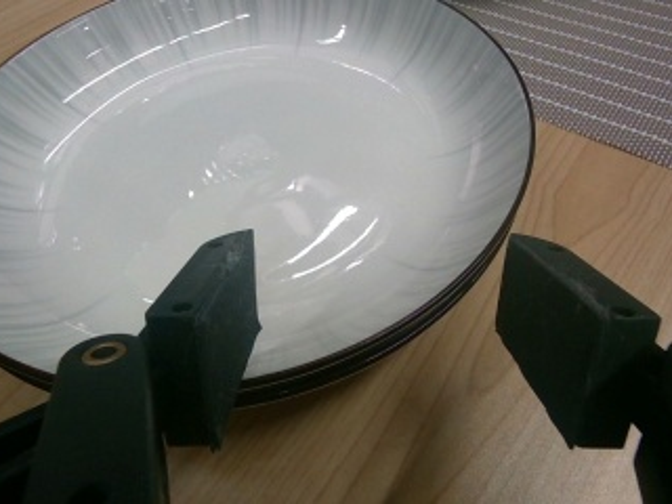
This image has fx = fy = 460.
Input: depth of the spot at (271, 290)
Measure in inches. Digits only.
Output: 5.3
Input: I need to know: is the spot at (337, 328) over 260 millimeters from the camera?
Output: no
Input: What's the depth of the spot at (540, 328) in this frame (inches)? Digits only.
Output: 3.3
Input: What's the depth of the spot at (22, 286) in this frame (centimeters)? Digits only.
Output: 12.5
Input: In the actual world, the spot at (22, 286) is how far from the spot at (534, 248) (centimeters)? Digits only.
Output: 13.0
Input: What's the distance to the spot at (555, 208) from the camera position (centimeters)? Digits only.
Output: 15.8
